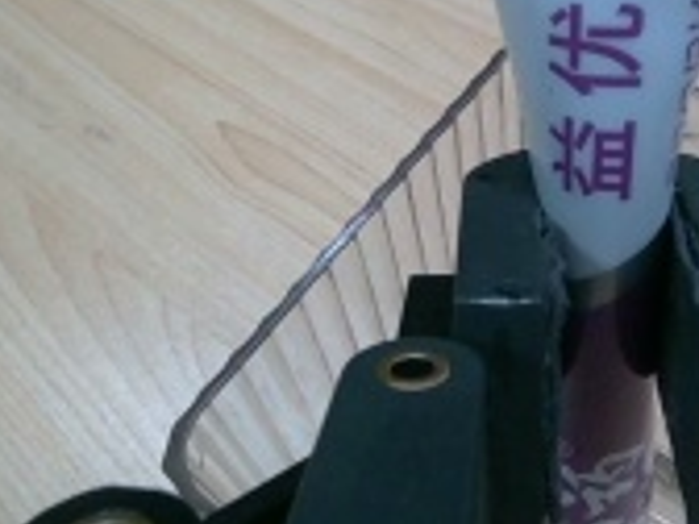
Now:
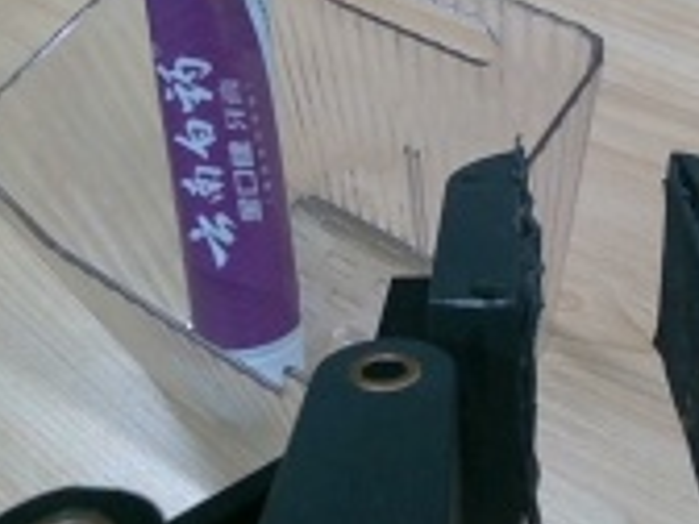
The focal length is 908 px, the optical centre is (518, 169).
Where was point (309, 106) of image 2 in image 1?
hidden
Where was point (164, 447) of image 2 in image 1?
out of view
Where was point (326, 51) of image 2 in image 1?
hidden
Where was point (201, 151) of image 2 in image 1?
hidden
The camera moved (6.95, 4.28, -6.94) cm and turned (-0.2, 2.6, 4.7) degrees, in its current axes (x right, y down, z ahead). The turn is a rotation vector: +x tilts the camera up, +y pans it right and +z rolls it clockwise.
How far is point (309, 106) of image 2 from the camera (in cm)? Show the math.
Same point in image 1: hidden, so can't triangulate
Estimated depth ~ 26.5 cm
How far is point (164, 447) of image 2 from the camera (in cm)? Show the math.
Same point in image 1: out of view, so can't triangulate
Estimated depth ~ 25.2 cm
